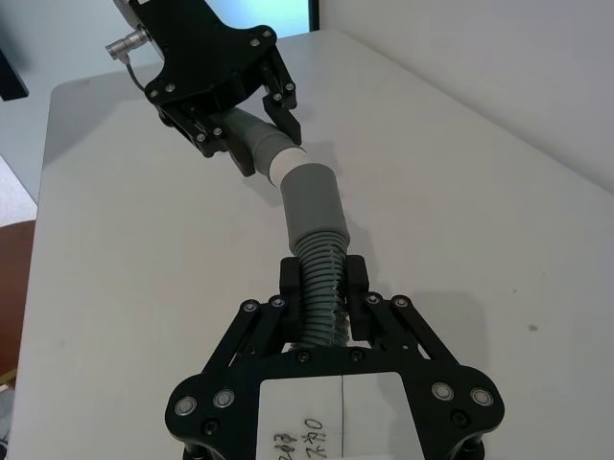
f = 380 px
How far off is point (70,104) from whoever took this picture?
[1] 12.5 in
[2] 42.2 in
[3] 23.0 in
[3]
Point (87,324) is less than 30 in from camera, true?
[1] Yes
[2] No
[1]
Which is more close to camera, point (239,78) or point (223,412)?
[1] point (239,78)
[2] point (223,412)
[2]
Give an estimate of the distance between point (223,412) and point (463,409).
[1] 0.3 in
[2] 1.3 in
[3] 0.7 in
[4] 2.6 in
[4]
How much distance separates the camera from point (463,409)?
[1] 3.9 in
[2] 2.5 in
[1]
